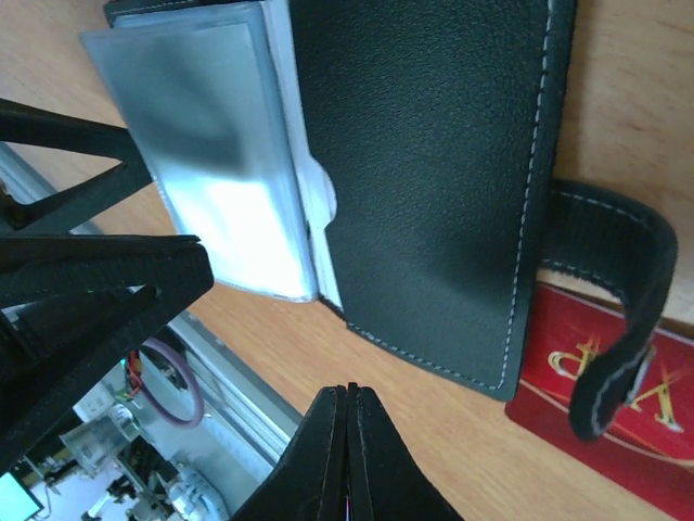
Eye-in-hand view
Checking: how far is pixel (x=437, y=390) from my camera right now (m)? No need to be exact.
0.15 m

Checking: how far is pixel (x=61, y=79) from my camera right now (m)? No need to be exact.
0.22 m

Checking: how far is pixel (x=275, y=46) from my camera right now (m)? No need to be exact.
0.11 m

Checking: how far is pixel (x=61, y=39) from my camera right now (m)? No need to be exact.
0.20 m

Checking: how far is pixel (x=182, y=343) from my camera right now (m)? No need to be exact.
0.32 m

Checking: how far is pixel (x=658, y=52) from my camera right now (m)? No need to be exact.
0.07 m

